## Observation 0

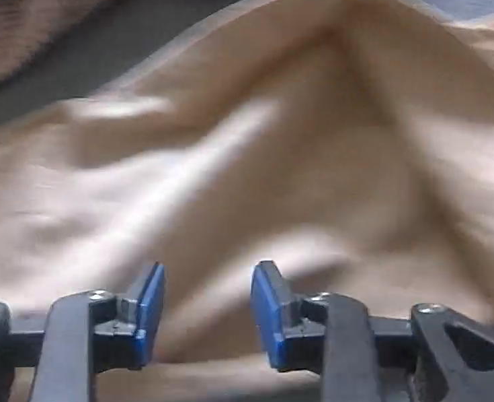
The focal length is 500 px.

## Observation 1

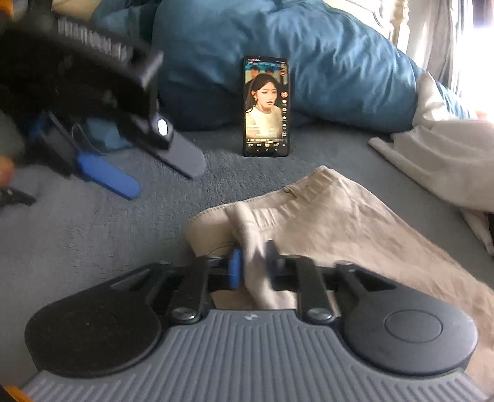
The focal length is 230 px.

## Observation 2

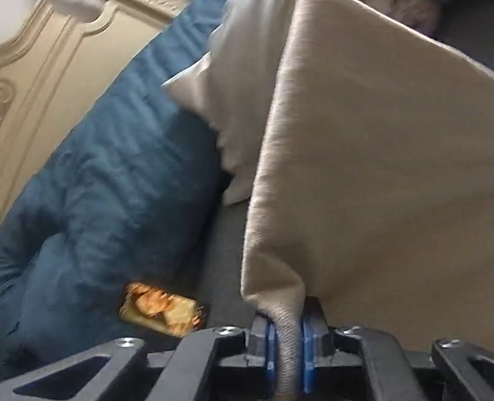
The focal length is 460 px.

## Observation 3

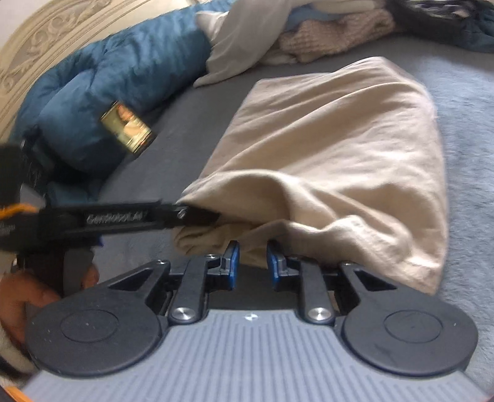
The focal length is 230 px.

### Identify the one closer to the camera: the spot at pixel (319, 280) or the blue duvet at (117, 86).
That would be the spot at pixel (319, 280).

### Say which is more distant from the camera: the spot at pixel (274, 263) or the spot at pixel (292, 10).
The more distant is the spot at pixel (292, 10).

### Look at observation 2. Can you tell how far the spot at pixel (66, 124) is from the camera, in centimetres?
It's 129.2cm away.

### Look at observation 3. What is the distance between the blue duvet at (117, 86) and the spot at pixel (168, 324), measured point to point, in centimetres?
Around 67.8cm, point to point.

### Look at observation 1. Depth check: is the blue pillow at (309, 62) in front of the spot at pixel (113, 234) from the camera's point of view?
Nope

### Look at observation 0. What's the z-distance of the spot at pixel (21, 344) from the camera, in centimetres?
The depth is 8.1cm.

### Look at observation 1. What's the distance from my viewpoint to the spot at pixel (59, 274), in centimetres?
15.3cm.

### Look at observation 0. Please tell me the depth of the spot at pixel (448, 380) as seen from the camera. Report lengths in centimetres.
It's about 6.5cm away.

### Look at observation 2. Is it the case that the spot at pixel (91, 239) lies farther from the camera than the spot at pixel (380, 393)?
Yep

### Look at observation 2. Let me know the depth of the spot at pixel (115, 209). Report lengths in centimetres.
About 84.5cm.

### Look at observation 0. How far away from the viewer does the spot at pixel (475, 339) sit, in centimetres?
7.9cm, roughly.

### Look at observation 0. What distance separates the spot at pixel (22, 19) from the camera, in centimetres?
Approximately 39.6cm.

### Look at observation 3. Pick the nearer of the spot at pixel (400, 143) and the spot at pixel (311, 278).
The nearer one is the spot at pixel (311, 278).

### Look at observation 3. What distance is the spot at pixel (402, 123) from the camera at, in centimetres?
Its depth is about 15.1cm.

